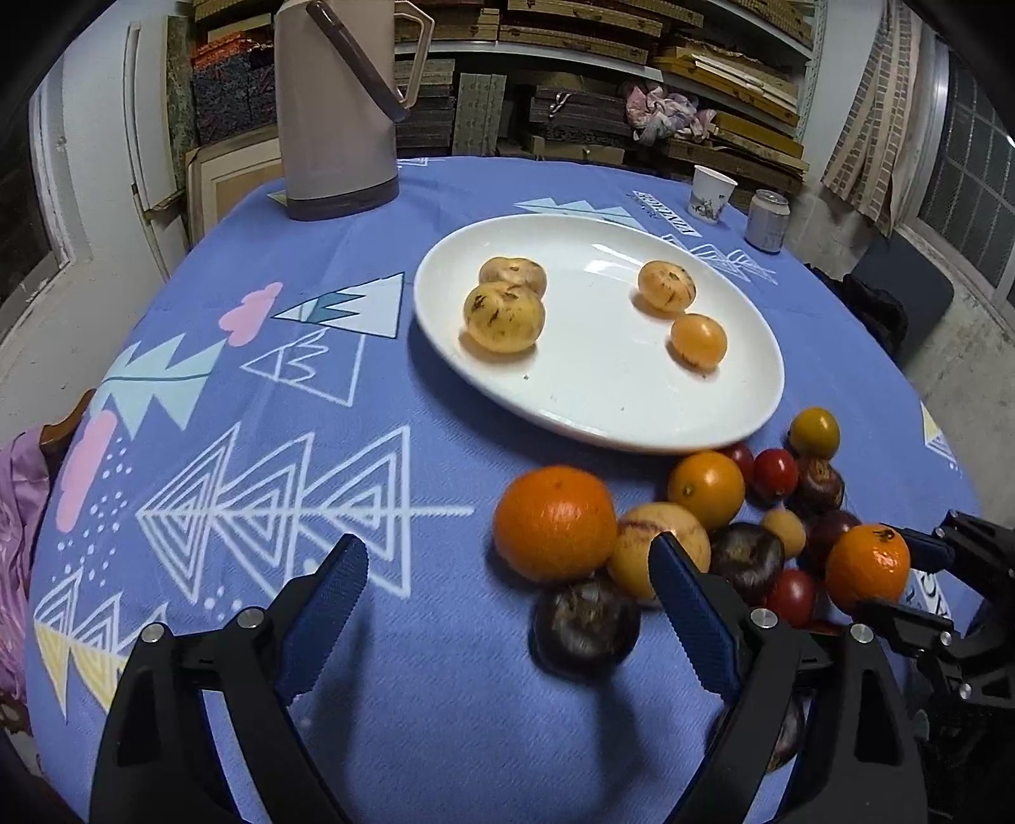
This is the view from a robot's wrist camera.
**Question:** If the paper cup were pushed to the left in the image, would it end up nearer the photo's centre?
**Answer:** Yes

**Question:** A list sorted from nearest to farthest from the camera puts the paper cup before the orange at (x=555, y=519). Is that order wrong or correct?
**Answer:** Wrong

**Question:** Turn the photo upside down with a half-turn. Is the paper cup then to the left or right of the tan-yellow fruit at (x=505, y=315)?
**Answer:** Left

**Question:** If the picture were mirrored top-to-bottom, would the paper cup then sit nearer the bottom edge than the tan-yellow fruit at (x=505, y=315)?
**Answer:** Yes

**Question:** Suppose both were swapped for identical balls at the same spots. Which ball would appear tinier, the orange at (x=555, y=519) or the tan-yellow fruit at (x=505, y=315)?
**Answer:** The tan-yellow fruit

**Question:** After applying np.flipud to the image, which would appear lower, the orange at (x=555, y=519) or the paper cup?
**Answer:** The paper cup

